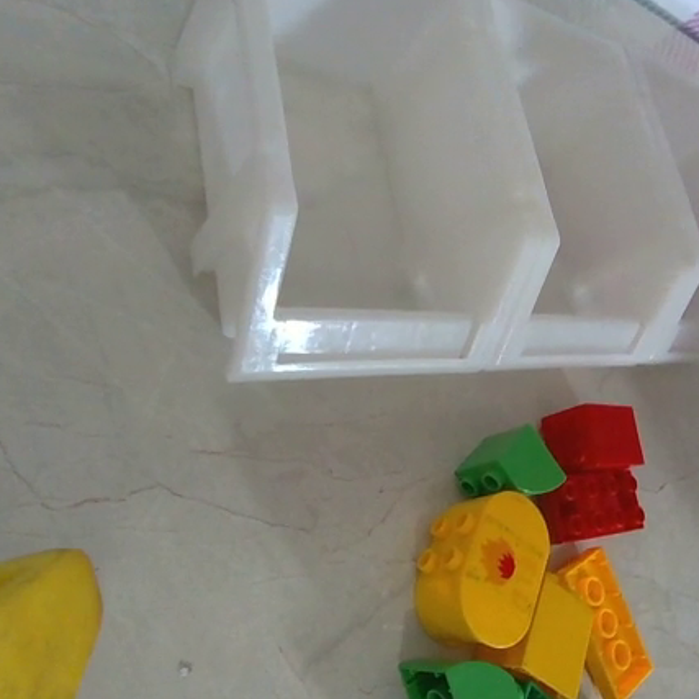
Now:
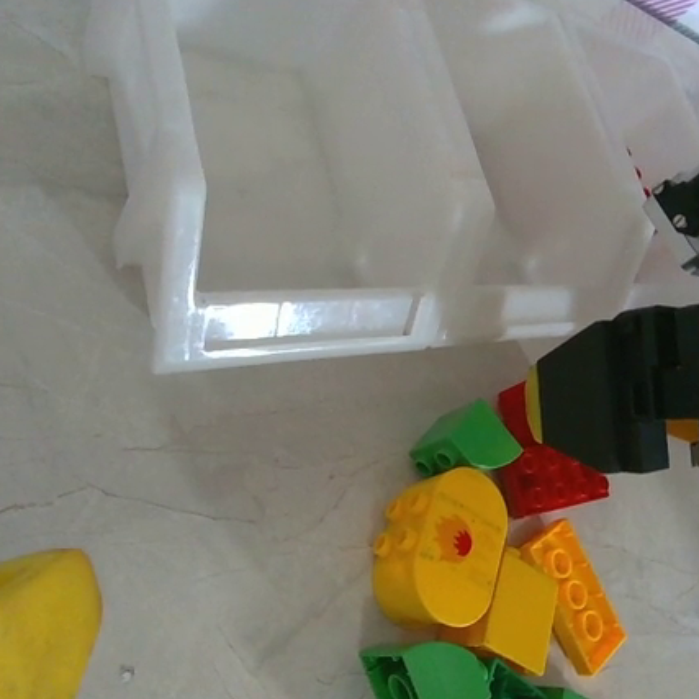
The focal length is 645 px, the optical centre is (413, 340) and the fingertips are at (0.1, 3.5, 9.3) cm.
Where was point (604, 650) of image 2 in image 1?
[631, 680]
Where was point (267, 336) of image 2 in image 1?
[336, 352]
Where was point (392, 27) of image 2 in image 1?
[470, 56]
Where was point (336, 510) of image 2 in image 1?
[383, 524]
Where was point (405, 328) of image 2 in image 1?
[462, 351]
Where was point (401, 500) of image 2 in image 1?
[447, 518]
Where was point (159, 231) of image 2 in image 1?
[248, 247]
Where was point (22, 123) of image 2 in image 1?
[112, 129]
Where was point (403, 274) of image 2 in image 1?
[464, 298]
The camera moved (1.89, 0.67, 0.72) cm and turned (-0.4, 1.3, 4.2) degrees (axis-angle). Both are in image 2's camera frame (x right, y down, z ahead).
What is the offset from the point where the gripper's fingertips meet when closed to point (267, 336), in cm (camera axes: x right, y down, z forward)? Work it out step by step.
In image 1: (336, 352)
Lens distortion: small
Without the rotation = (336, 352) rotated by (0.4, -1.3, -4.2) degrees = (322, 354)
Disparity in x = 322 − 267 = 55 px
Pixels from centre = 322 − 413 = -91 px
Depth = (focal length × move right − pixels from centre × move ahead) ÷ disparity = (645 × 1.89 − (-91) × 0.72) ÷ 55 = (1219.05 − (-65.52)) ÷ 55 = 1284.57 ÷ 55 = 23.4 cm
Right of the camera = (x − centre x) × depth ÷ focal length = (267 − 413) × 23.4 ÷ 645 = -5.3 cm
Down from the camera = (y − centre y) × depth ÷ focal length = (336 − 340) × 23.4 ÷ 645 = -0.1 cm
Offset = (right, down, depth) − fingertips = (-5.3, -0.1, 23.4) − (0.1, 3.5, 9.3) = (-5.4, -3.6, 14.1) cm
Between the fingers? no
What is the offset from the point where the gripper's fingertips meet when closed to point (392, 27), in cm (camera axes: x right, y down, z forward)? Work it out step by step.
In image 1: (470, 56)
Lens distortion: small
Without the rotation = (470, 56) rotated by (0.4, -1.3, -4.2) degrees = (434, 48)
Disparity in x = 434 − 392 = 42 px
Pixels from centre = 434 − 413 = 21 px
Depth = (focal length × move right − pixels from centre × move ahead) ÷ disparity = (645 × 1.89 − 21 × 0.72) ÷ 42 = (1219.05 − 15.12) ÷ 42 = 1203.93 ÷ 42 = 28.7 cm
Right of the camera = (x − centre x) × depth ÷ focal length = (392 − 413) × 28.7 ÷ 645 = -0.9 cm
Down from the camera = (y − centre y) × depth ÷ focal length = (27 − 340) × 28.7 ÷ 645 = -13.9 cm
Offset = (right, down, depth) − fingertips = (-0.9, -13.9, 28.7) − (0.1, 3.5, 9.3) = (-1.0, -17.4, 19.4) cm
Between the fingers? no
